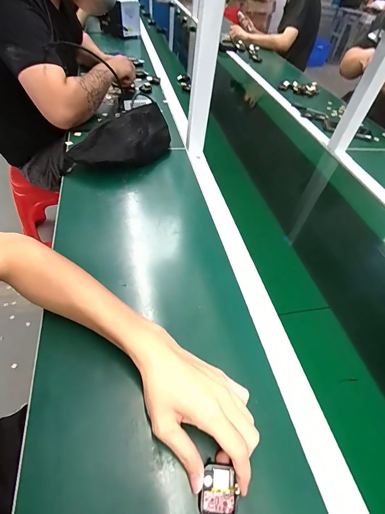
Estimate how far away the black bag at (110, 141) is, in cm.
63.5
